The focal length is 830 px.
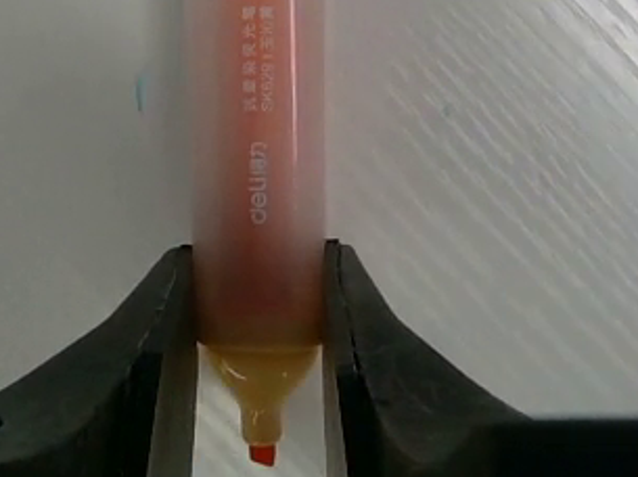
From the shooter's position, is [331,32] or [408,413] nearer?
[408,413]

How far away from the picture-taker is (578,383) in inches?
6.47

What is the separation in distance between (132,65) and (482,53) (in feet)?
0.213

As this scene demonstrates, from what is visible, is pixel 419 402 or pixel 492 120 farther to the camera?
pixel 492 120

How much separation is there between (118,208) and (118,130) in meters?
0.015

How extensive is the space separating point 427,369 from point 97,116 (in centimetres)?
9.1

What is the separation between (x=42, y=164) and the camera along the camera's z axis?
15.7 centimetres

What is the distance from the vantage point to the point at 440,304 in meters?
0.161

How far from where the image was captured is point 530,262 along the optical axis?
0.159 m

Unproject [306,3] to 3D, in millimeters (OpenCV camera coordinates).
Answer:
(-2, -39, 134)

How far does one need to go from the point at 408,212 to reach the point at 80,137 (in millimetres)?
64

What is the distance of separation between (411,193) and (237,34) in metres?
0.046

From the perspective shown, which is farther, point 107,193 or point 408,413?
point 107,193

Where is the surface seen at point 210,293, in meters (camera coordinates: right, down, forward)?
(-0.018, 0.009, 0.141)

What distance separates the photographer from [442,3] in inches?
5.82

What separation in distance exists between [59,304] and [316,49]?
0.072m

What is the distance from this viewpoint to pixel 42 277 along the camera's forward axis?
6.40 inches

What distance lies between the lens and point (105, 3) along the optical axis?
0.150m

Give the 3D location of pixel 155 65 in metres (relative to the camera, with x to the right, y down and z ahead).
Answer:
(-0.031, -0.032, 0.152)

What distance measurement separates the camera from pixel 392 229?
0.158 meters

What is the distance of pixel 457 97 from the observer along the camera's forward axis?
0.498ft
